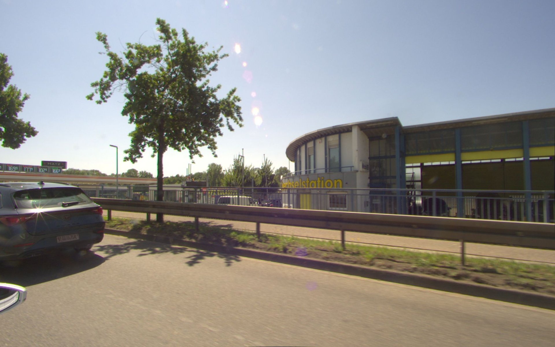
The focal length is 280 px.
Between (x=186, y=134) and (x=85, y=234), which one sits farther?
(x=186, y=134)

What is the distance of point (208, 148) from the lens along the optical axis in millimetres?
10522

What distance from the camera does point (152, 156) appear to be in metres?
11.0

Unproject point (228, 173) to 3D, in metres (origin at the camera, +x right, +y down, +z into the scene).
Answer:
(-6.23, -0.71, 35.92)

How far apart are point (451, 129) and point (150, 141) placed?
661 inches

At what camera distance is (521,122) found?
15515 mm

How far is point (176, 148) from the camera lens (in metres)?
11.4

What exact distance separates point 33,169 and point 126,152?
4283 cm

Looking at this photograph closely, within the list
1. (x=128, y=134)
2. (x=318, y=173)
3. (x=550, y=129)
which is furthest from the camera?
(x=318, y=173)

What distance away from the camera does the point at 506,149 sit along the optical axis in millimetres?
15828

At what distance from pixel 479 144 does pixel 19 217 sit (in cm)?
2004

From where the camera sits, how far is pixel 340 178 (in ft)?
59.4

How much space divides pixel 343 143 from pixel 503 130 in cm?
889

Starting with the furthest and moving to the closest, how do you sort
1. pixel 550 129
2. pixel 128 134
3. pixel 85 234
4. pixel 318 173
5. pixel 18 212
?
1. pixel 318 173
2. pixel 550 129
3. pixel 128 134
4. pixel 85 234
5. pixel 18 212

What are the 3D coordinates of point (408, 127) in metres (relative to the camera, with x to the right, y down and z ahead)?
(8.24, -3.09, 17.87)

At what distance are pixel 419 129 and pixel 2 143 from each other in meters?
24.3

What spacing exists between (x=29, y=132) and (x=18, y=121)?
38.4 inches

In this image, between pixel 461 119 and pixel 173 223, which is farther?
pixel 461 119

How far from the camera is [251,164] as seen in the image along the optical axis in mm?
33513

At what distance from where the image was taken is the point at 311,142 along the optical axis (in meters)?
21.8

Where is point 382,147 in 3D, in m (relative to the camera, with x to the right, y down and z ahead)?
(7.44, -2.16, 20.25)

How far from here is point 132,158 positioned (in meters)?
9.95

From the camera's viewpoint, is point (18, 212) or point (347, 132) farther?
point (347, 132)
